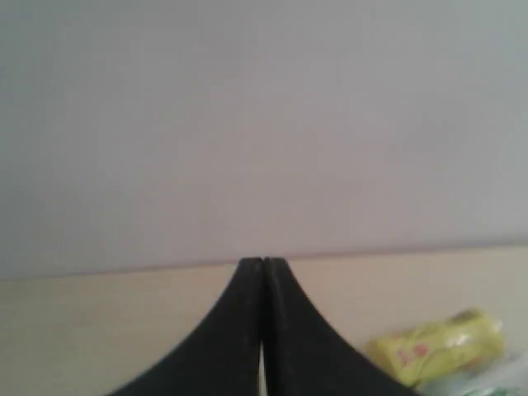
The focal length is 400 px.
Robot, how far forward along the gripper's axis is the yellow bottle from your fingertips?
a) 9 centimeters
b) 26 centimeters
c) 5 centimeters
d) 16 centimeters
b)

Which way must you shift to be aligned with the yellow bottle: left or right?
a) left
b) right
b)

